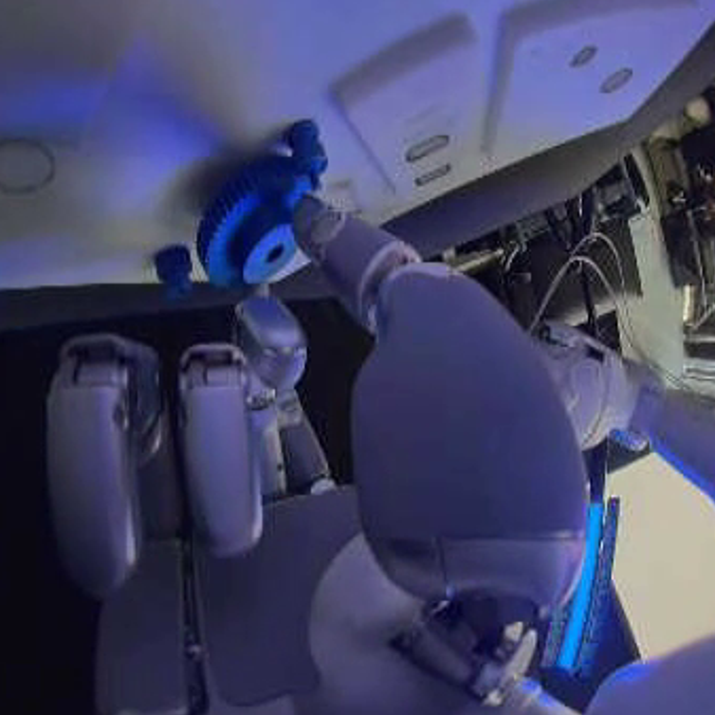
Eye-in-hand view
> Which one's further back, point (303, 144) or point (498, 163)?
point (498, 163)
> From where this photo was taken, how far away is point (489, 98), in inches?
4.1 in
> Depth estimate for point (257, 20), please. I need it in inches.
1.8 in
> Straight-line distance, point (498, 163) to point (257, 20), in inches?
8.0 in
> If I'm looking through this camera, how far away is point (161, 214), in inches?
4.1 in
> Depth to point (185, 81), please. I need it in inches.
2.1 in
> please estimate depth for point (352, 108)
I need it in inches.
3.4 in
